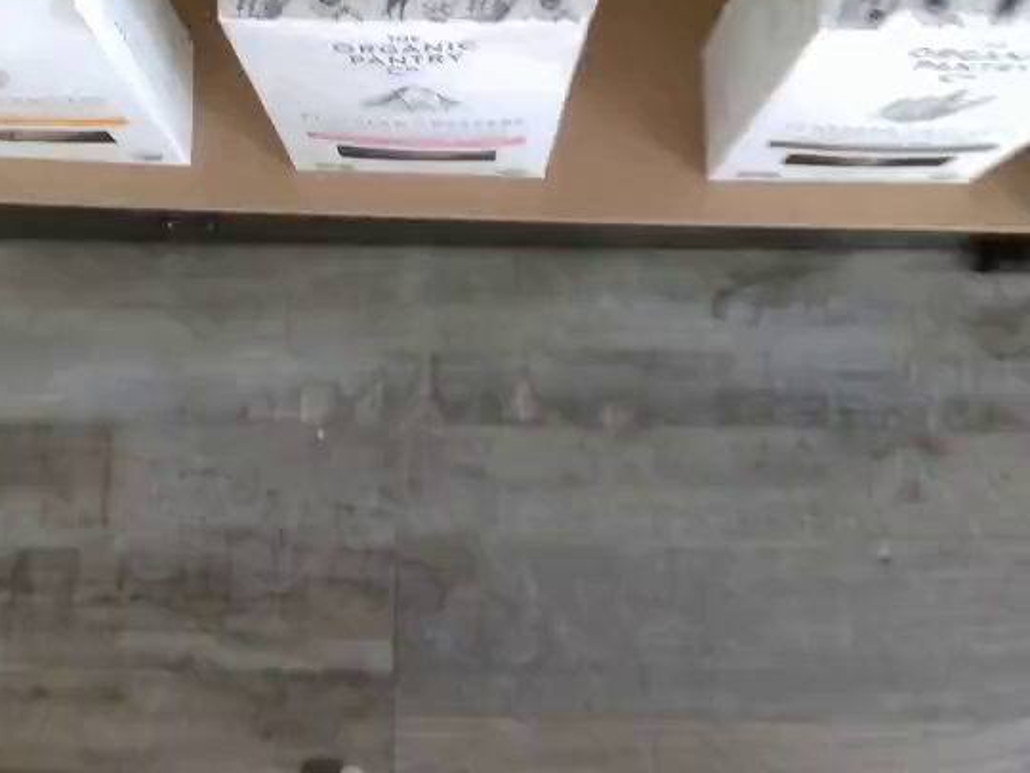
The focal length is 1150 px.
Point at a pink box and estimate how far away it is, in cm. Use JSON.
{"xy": [405, 29], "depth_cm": 37.5}
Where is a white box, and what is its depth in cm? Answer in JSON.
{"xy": [878, 39], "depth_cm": 37.3}
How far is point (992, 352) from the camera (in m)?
0.604
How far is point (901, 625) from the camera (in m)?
0.581
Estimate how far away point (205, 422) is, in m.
0.602
